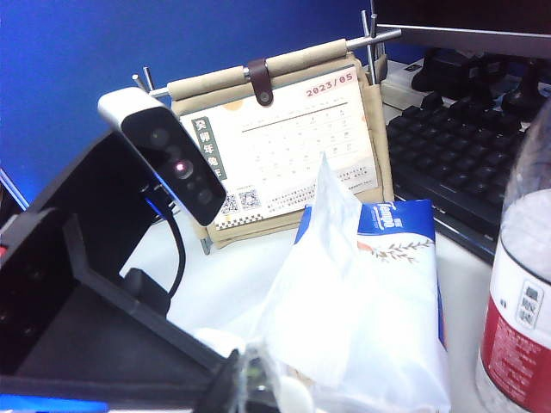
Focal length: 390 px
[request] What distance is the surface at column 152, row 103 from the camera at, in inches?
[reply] 6 inches
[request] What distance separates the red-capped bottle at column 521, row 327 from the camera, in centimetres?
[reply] 16 centimetres
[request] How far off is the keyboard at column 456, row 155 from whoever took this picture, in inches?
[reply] 13 inches
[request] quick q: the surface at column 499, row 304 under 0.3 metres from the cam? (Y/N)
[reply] Y
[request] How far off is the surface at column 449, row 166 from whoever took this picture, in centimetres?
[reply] 34 centimetres
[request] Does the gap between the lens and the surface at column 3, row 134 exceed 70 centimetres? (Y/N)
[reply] N
